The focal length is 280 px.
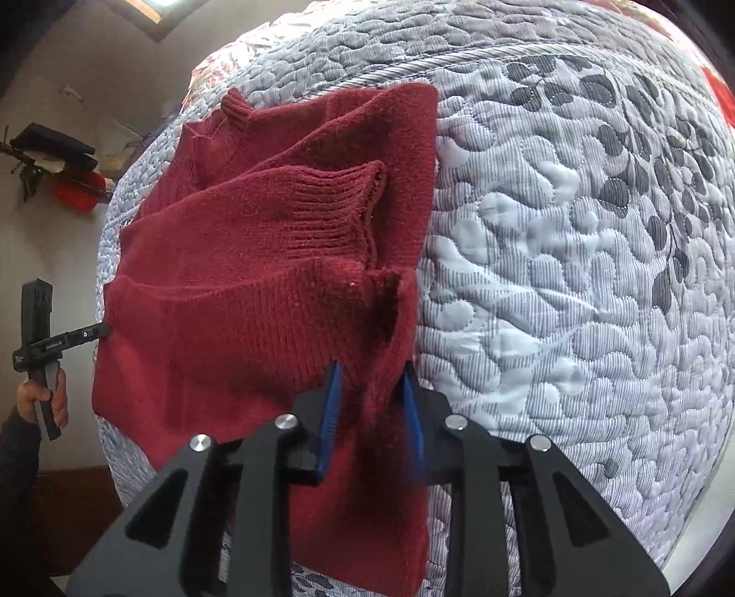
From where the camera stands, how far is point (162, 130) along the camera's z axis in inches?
53.51

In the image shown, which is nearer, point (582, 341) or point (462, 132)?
point (582, 341)

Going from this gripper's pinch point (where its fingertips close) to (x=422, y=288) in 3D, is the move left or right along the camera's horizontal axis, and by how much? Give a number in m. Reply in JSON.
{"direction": "right", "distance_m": 0.027}

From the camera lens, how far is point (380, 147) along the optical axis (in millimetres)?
143

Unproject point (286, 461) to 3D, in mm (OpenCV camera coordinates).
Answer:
(-23, 44, 67)

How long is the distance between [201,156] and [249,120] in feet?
0.269

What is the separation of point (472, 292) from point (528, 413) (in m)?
0.069

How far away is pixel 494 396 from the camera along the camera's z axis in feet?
0.409

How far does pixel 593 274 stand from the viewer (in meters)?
0.109

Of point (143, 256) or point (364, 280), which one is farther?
point (143, 256)

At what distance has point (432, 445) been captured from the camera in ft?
0.240

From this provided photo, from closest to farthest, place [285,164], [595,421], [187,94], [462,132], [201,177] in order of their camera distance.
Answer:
[595,421], [462,132], [285,164], [201,177], [187,94]

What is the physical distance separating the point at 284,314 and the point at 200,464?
10.5 centimetres

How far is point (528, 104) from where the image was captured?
11.1cm

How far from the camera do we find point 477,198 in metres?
0.133

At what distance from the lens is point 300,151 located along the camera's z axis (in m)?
0.166

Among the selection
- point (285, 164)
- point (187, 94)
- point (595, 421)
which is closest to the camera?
point (595, 421)

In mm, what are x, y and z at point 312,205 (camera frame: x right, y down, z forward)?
(-34, -57, 160)

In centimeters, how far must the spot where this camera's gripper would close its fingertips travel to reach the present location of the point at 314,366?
3.6

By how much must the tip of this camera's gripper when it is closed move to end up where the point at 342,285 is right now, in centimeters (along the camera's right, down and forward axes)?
(-1.4, -4.4, 1.0)

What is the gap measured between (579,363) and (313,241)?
161 mm

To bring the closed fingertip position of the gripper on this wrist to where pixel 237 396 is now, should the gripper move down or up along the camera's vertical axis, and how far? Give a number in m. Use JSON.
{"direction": "down", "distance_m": 0.032}

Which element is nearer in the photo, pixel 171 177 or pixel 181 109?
pixel 171 177

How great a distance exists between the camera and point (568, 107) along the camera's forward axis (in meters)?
0.100

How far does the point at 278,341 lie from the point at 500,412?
126mm

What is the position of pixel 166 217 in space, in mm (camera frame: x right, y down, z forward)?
(-227, -93, 244)

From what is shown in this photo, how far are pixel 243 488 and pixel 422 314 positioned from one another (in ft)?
0.383
